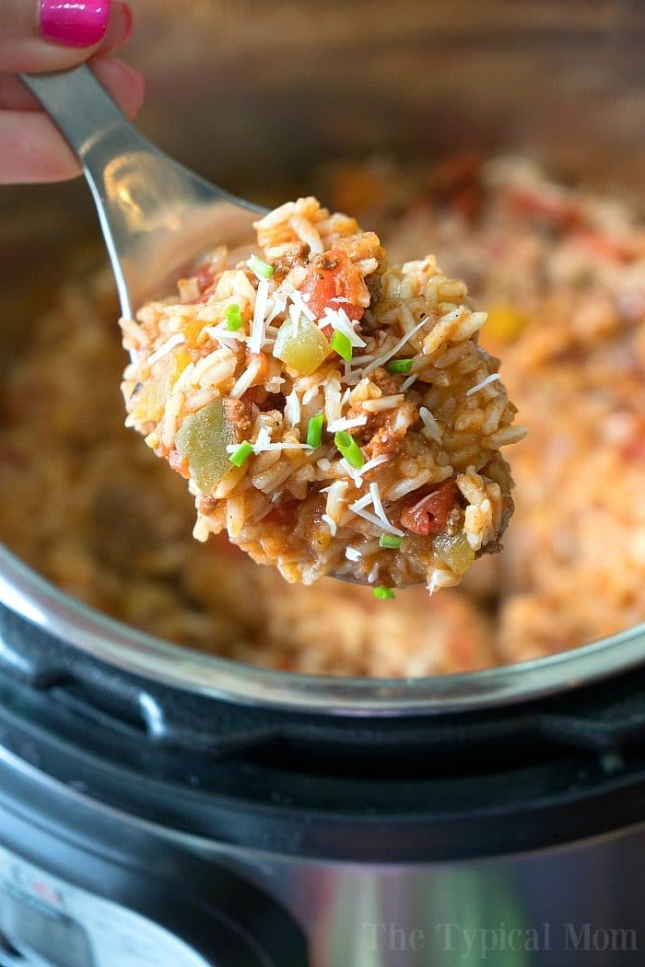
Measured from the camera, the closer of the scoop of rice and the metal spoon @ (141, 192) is the scoop of rice.
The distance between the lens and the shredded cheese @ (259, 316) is 247 mm.
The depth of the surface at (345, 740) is 259 mm.
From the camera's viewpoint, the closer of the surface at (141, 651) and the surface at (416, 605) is the surface at (141, 651).
